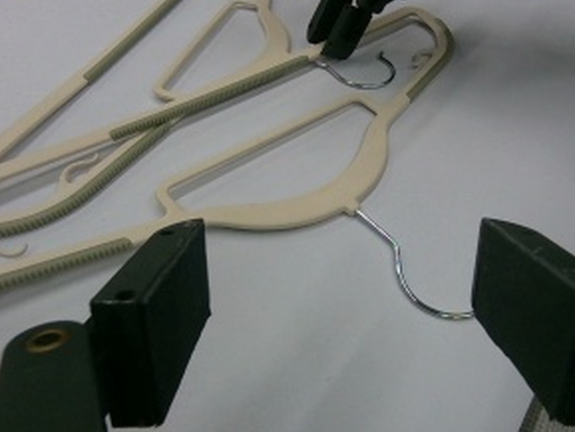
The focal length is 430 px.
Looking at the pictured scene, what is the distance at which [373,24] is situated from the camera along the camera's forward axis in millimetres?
369

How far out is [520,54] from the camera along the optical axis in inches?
13.74

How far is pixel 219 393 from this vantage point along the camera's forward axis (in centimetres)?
16.8

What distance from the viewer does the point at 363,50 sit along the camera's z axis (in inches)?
13.48

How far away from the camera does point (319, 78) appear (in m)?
0.314

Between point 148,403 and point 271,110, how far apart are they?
23.8 cm

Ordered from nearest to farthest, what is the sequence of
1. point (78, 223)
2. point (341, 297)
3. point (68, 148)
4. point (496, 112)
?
point (341, 297)
point (78, 223)
point (68, 148)
point (496, 112)

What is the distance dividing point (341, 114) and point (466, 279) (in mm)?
139

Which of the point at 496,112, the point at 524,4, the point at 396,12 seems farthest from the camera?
the point at 524,4

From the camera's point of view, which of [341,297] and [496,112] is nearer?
[341,297]

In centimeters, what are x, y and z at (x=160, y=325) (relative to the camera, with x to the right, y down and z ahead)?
(-2.1, 1.8, 7.4)

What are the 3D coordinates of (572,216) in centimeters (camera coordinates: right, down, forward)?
(16.1, 0.0, 23.6)

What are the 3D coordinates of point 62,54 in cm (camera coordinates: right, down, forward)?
(-16.4, -11.8, 32.2)

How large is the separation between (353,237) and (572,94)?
0.227 m

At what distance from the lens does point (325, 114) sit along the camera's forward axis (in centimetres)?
28.6

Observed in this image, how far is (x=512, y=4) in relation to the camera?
1.347 ft

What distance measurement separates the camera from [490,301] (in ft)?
0.291

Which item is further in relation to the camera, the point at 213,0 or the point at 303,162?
the point at 213,0

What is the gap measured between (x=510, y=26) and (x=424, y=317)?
0.319 meters

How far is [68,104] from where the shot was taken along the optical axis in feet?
0.933

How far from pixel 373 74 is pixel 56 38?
24.2 centimetres

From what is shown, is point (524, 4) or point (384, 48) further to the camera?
point (524, 4)

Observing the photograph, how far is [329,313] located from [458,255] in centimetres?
7.6
